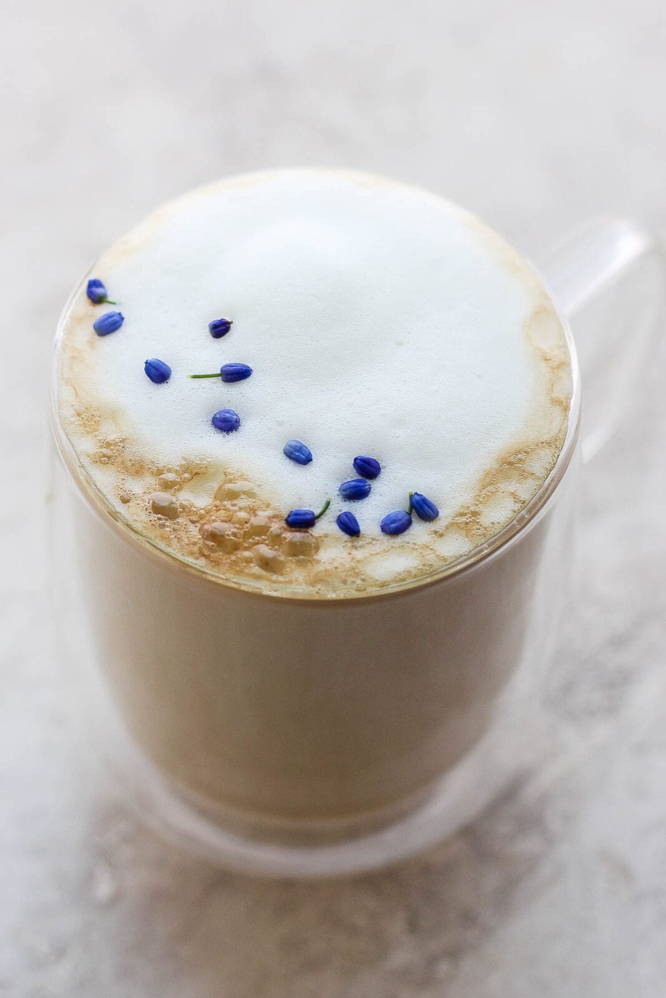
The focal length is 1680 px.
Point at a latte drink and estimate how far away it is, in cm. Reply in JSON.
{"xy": [264, 449], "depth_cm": 26.0}
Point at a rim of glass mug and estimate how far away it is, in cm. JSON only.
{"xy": [321, 600], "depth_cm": 24.8}
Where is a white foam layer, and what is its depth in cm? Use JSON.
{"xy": [321, 339], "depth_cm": 26.7}
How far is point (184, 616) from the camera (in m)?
0.26
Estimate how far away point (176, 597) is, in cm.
25.8
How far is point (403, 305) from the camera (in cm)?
27.2
